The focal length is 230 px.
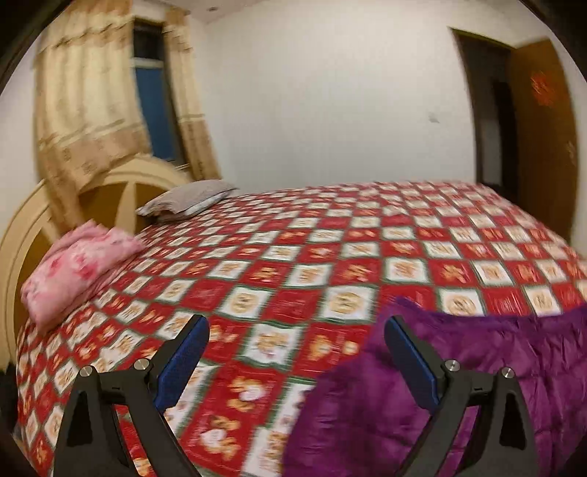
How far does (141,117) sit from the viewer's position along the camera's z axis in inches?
41.30

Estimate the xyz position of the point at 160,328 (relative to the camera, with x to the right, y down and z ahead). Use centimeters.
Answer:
(-25.0, 14.0, 34.7)

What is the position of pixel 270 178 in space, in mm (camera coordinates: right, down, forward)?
(-247, -708, 2083)

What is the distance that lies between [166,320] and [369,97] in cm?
206.8

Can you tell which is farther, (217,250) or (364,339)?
(217,250)

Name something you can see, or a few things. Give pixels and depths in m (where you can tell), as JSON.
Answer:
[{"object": "wooden headboard", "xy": [109, 191], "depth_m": 0.894}, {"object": "grey pillow", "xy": [183, 204], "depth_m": 1.083}, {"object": "folded pink blanket", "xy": [76, 267]}]

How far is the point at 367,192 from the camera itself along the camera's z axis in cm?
94.0

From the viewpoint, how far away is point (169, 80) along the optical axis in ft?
3.97

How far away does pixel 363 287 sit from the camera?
0.36m

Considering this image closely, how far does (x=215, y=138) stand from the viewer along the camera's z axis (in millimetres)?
1871

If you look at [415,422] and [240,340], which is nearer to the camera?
[415,422]

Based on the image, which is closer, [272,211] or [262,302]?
[262,302]

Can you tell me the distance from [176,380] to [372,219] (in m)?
0.65

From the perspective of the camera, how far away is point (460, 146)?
1.50 m

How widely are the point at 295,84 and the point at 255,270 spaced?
190.6 centimetres

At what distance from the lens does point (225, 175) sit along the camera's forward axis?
81.55 inches

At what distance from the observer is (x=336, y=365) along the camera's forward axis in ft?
0.81

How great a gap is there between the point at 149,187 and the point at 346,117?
5.369 ft
